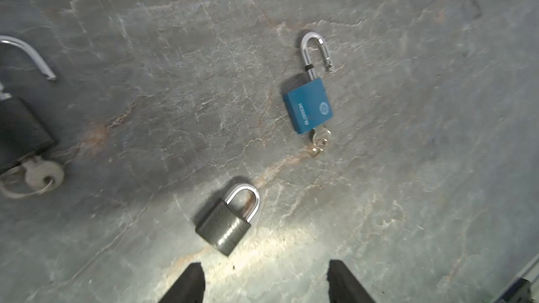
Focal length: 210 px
Is the closest approach of the TCP's axis to the blue padlock near (308, 105) within 0.04 meters? Reply YES or NO.
Answer: NO
Check whether the dark padlock near (15, 128) sits less than 0.07 meters away from the jaw tips. Reply YES or NO.
Answer: NO
Please state the horizontal and vertical adjustment that aligns the gripper's axis with the silver shackle near (47, 70). No need to be exact.
Answer: 0.12 meters left, then 0.07 meters up
Say the depth of the silver shackle near (47, 70). No need to be exact.
Answer: 0.12 meters
I need the approach-axis distance from the fingertips to the blue padlock near (308, 105). No need to be exact.
Answer: 0.11 meters
